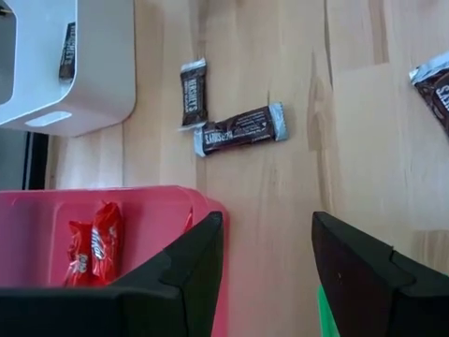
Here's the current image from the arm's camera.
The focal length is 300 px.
With the gripper as reference, the white basket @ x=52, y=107 sits to the left.
Along the tool axis, the white basket sits beyond the tool tip by 18 cm.
